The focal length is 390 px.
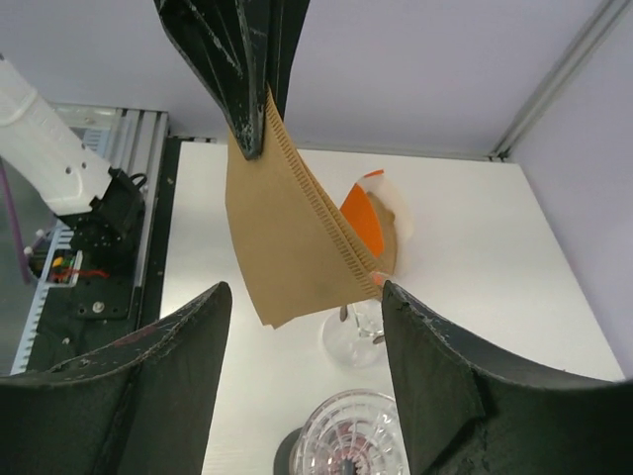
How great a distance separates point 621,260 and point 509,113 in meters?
0.368

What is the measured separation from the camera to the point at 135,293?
529mm

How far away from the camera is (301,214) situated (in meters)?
0.174

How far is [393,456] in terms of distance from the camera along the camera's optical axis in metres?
0.315

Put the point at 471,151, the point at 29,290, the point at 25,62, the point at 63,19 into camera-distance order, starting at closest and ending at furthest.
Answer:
the point at 29,290
the point at 63,19
the point at 25,62
the point at 471,151

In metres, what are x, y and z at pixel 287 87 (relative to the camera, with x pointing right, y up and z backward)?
(-0.013, 0.069, -0.174)

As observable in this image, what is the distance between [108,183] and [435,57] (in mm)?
581

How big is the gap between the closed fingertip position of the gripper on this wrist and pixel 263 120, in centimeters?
8.1

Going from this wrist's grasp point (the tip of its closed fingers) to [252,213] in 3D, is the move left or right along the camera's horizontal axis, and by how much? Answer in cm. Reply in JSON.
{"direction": "left", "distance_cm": 2.9}

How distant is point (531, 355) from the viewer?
595 millimetres

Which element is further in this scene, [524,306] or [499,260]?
[499,260]

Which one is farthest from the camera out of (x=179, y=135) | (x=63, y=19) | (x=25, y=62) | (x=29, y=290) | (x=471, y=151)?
(x=471, y=151)

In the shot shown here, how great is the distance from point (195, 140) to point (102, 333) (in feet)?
1.325

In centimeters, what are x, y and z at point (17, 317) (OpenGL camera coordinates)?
(-37.8, -9.7, -48.5)

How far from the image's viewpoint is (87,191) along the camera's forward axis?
1.340 ft

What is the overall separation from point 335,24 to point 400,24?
0.108 metres

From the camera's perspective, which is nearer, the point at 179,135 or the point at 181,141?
the point at 181,141

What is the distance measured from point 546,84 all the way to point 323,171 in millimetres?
470

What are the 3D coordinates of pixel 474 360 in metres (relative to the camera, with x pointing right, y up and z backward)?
(0.032, -0.025, -0.079)

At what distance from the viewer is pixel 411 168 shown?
773mm

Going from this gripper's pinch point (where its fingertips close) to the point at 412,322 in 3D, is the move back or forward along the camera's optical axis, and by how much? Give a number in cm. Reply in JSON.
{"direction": "back", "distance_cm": 4.1}

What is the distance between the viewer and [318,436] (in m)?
0.305

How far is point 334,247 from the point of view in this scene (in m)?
0.167

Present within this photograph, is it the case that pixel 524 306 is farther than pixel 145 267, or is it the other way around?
pixel 524 306

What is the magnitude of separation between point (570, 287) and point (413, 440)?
0.717 metres

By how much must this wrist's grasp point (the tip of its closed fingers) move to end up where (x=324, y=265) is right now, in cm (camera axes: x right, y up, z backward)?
(0.8, 0.9, -2.6)

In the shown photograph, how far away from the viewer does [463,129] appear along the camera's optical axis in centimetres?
83.8
